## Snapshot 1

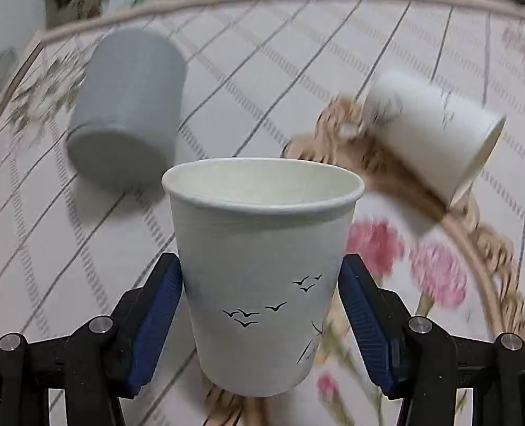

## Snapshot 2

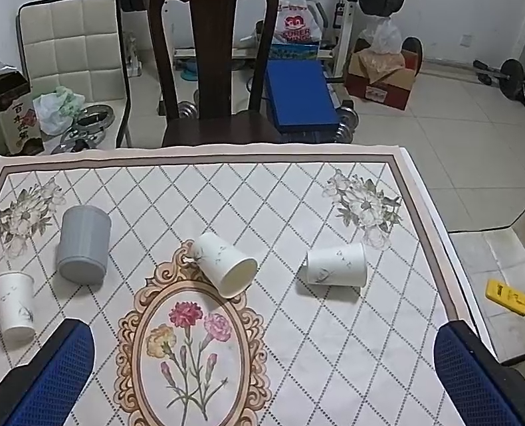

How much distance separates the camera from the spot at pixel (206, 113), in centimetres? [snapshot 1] Roughly 26.8 centimetres.
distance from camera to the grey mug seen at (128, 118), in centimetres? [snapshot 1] Maybe 18.0 centimetres.
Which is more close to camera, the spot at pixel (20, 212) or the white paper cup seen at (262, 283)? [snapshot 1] Pretty sure it's the white paper cup seen at (262, 283).
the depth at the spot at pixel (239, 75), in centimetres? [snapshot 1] Approximately 28.8 centimetres.
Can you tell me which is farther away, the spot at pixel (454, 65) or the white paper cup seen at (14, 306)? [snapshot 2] I think the spot at pixel (454, 65).
